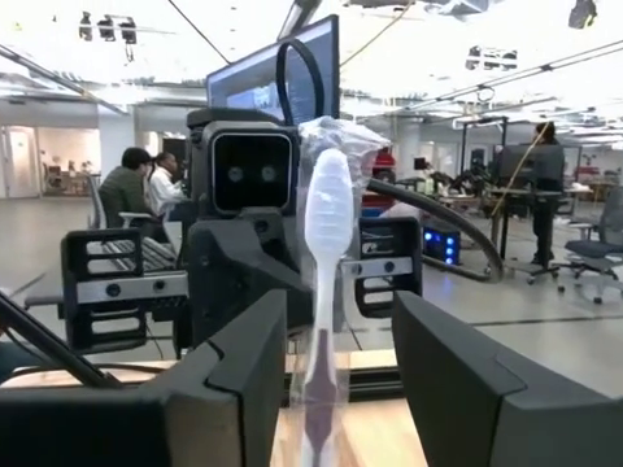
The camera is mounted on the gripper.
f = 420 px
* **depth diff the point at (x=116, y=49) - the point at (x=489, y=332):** 4.9ft
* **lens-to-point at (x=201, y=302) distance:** 0.6ft
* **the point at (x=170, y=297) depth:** 0.7ft
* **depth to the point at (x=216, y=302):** 0.6ft
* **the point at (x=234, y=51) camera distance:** 15.8ft
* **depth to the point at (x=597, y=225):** 13.8ft
